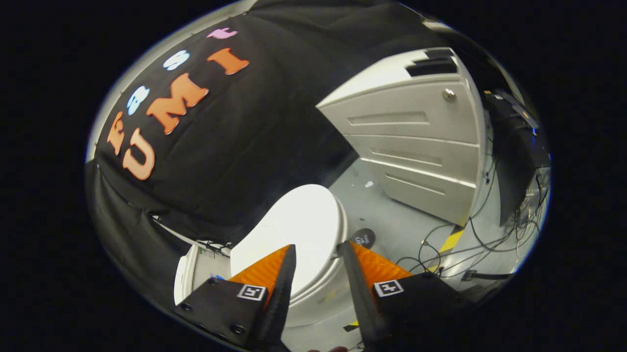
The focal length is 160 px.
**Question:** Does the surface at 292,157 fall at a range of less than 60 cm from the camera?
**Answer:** no

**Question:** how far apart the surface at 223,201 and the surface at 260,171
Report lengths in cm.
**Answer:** around 41.8 cm

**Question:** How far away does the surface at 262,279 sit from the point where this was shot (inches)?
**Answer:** around 3.1 in

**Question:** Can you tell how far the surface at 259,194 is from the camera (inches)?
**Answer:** around 46.9 in

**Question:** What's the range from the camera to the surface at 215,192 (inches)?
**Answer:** around 39.7 in

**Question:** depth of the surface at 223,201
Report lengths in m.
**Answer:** around 1.067 m

